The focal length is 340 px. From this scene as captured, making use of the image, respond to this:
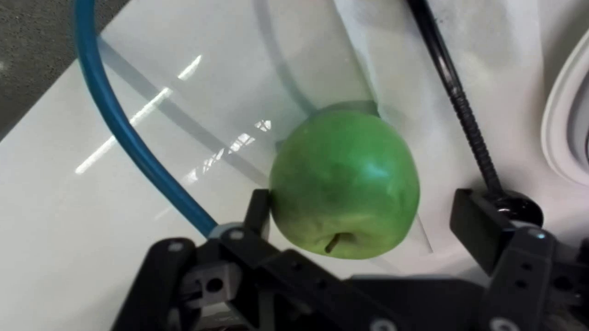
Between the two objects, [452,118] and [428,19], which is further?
[452,118]

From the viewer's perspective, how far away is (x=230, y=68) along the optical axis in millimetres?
160

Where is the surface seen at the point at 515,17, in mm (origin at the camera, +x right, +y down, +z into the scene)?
(93, -64, 144)

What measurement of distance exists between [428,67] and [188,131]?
0.126 m

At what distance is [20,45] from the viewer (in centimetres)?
102.4

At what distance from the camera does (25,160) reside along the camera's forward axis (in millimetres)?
189

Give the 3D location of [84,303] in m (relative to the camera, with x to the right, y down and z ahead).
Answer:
(-0.175, 0.113, 0.279)

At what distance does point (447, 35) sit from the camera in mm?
148

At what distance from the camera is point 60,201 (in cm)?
20.9

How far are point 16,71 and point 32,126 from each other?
1.205 m

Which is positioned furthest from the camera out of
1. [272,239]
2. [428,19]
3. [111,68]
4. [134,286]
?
[272,239]

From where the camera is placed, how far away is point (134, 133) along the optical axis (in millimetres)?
147

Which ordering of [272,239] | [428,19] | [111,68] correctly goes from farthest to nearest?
[272,239]
[111,68]
[428,19]

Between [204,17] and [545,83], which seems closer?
[204,17]

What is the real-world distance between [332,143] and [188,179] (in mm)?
102

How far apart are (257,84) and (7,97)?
1365 millimetres

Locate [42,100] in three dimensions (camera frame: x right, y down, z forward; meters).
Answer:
(-0.126, -0.033, 0.167)

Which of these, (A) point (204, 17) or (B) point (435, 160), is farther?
(B) point (435, 160)

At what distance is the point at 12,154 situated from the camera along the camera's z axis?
0.186 metres

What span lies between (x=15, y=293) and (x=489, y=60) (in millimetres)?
361

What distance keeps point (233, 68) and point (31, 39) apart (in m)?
1.195

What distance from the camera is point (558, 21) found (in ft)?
0.485

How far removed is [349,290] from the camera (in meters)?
0.080
